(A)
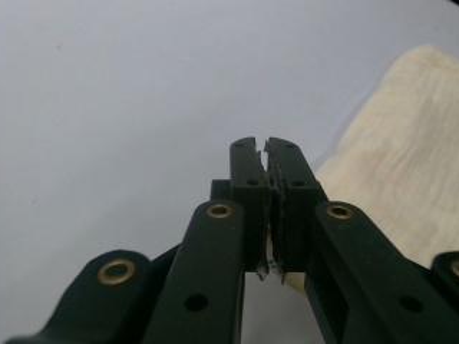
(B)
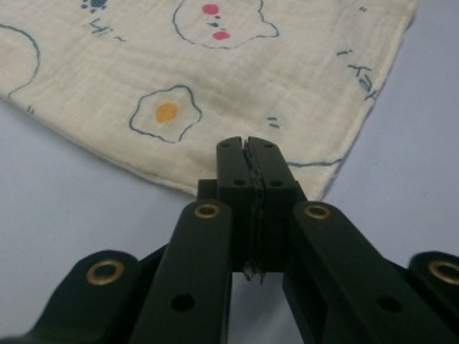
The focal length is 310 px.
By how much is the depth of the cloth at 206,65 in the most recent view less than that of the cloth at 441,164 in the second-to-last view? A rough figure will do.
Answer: 6 cm.
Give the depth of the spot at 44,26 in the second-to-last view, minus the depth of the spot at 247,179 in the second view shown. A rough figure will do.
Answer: 16 cm.
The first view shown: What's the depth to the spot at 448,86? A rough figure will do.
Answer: 24 cm.
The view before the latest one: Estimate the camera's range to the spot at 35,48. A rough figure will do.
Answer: 23 cm.
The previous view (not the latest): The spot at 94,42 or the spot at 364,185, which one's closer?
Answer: The spot at 364,185.
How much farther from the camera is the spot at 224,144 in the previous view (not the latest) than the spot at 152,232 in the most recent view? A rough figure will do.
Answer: 8 cm.
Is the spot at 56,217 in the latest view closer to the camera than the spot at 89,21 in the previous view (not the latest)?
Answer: Yes.
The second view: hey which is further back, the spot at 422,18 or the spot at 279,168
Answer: The spot at 422,18.
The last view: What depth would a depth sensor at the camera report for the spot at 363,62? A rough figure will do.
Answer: 14 cm.
